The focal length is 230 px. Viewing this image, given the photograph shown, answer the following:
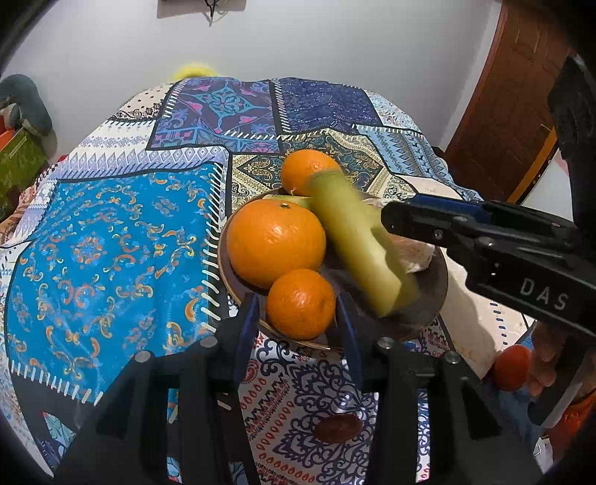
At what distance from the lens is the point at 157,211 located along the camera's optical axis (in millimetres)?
193

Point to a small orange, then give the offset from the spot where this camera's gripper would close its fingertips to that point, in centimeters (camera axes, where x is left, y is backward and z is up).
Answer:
[301,304], offset (-0.1, 3.0, 0.6)

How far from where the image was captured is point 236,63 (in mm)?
845

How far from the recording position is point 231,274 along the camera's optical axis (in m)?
0.149

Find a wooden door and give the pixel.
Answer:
(513, 111)

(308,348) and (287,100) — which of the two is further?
(287,100)

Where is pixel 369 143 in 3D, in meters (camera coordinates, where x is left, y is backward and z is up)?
(-0.119, -0.350, 0.164)

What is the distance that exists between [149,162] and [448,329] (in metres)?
0.367

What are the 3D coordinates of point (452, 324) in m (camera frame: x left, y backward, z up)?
(-0.137, -0.161, -0.074)

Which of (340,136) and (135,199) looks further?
(340,136)

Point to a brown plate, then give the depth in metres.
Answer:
[428,313], 0.136 metres

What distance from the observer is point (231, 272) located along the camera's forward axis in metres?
0.150

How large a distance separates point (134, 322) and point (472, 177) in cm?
218.4

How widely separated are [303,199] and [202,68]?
1114 millimetres

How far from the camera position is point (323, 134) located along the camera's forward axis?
332mm

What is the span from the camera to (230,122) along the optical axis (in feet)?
1.031

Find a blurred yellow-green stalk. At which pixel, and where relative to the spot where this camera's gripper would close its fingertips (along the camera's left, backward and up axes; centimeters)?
[354,243], offset (-3.4, -0.9, 3.3)

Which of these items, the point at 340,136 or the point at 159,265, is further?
the point at 340,136

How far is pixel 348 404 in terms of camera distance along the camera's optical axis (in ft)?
0.390

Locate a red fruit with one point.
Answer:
(512, 367)

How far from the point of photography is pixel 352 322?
90 millimetres

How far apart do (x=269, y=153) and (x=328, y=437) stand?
0.319 meters
